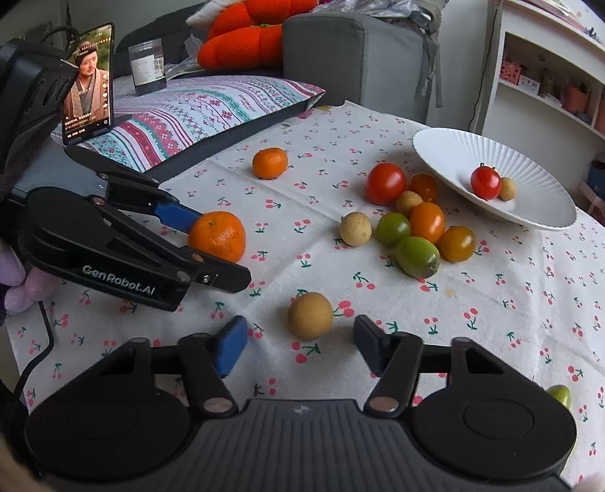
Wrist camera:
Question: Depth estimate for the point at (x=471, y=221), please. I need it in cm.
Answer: 23.7 cm.

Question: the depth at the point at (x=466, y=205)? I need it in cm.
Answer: 25.6 cm.

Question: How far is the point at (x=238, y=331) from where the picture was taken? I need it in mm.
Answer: The depth is 119 mm.

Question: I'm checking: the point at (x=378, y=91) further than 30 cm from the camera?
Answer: yep

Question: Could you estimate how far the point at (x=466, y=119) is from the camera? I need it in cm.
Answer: Estimated at 99.1 cm.

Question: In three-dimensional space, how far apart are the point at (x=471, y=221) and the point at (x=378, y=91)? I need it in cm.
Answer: 40.3 cm

